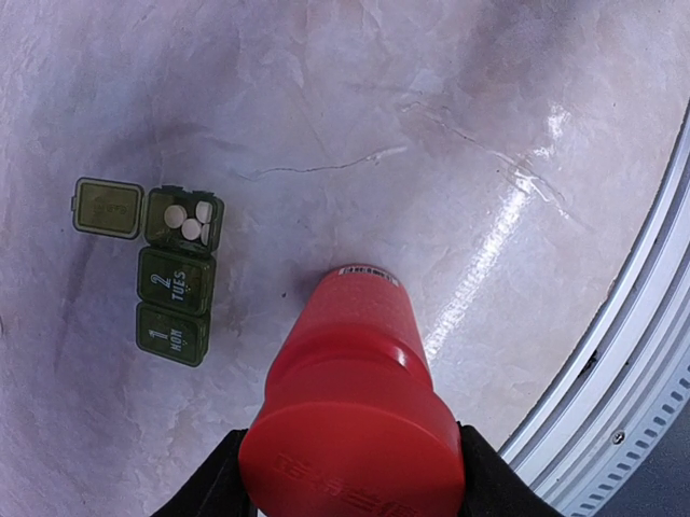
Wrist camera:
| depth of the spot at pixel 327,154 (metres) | 0.180 |
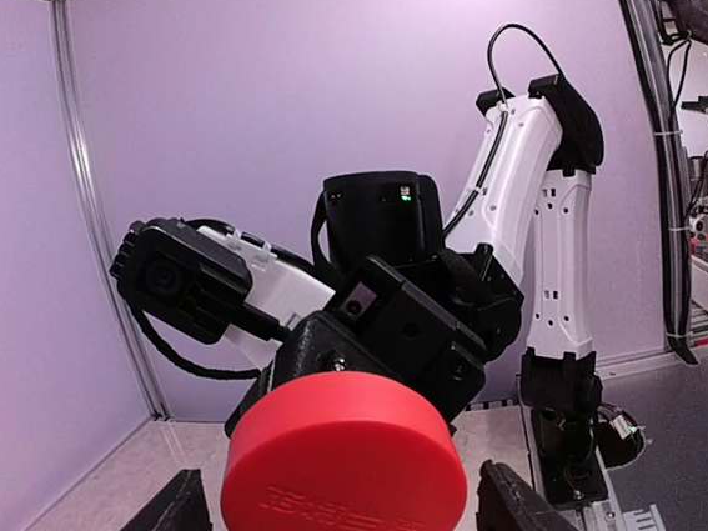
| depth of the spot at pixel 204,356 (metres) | 0.821 |
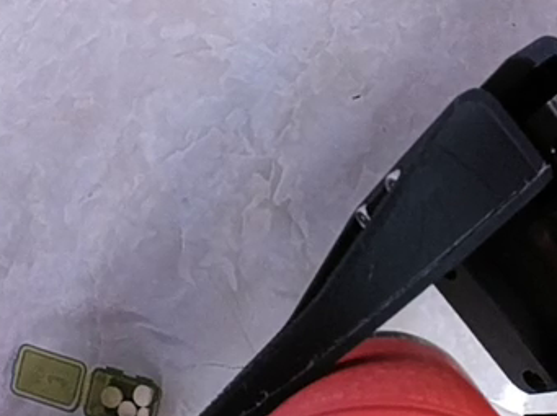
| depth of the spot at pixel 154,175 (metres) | 0.350 |
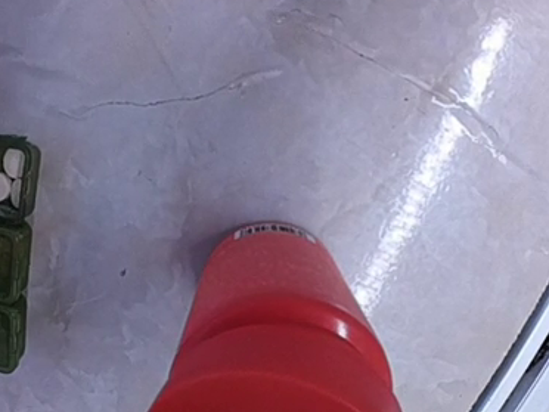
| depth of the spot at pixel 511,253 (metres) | 0.200 |
